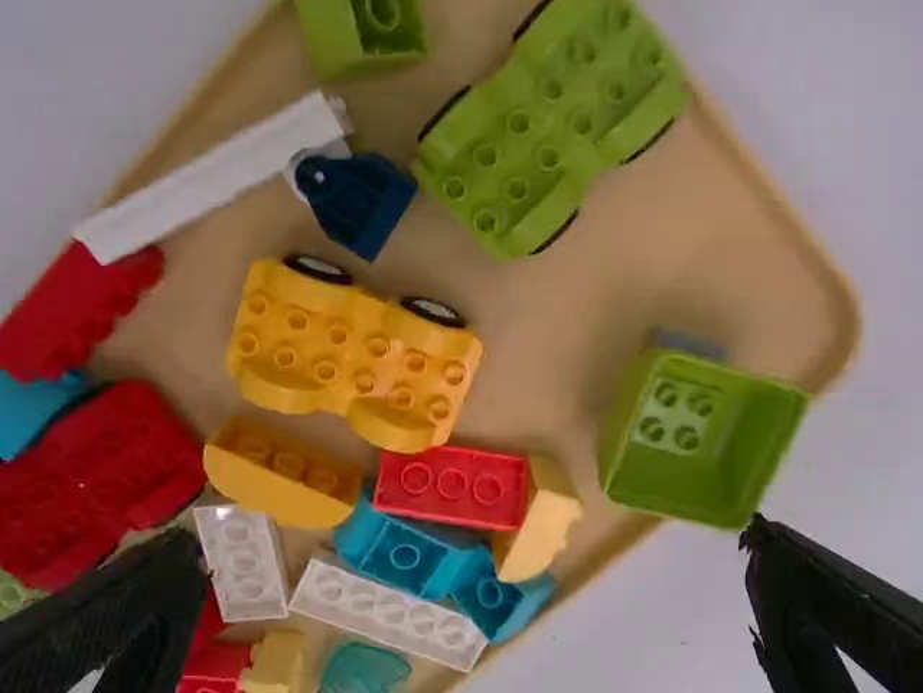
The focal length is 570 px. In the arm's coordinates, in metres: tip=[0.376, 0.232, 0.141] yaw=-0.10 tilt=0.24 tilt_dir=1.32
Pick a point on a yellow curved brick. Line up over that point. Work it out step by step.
Yellow curved brick: pixel (284, 471)
Where the gripper would land: (463, 364)
Error right in the image ~ -0.075 m
Error up in the image ~ -0.044 m
Image right, in the arm's axes = (cos(yaw), sin(yaw)) = (cos(-0.10), sin(-0.10)) = (0.995, -0.100)
Image up, in the arm's axes = (-sin(yaw), cos(yaw)) = (0.100, 0.995)
Move = error right * image right + error up * image up = -0.075 * (0.995, -0.100) + (-0.044) * (0.100, 0.995) = (-0.079, -0.036) m
Target = tip + move = (0.376, 0.232) + (-0.079, -0.036) = (0.297, 0.196) m
Distance to move = sqrt((-0.079)**2 + (-0.036)**2) = 0.087 m
Lined up before moving (within 0.02 m)? 0.087 >= 0.02, so no
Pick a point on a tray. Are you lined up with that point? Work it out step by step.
Tray: pixel (772, 276)
Where the gripper would land: (463, 364)
Error right in the image ~ 0.137 m
Error up in the image ~ 0.032 m
Image right, in the arm's axes = (cos(yaw), sin(yaw)) = (cos(-0.10), sin(-0.10)) = (0.995, -0.100)
Image up, in the arm's axes = (-sin(yaw), cos(yaw)) = (0.100, 0.995)
Move = error right * image right + error up * image up = 0.137 * (0.995, -0.100) + 0.032 * (0.100, 0.995) = (0.140, 0.018) m
Target = tip + move = (0.376, 0.232) + (0.140, 0.018) = (0.516, 0.250) m
Distance to move = sqrt(0.140**2 + 0.018**2) = 0.141 m
Lined up (within 0.02 m)? 0.141 >= 0.02, so no
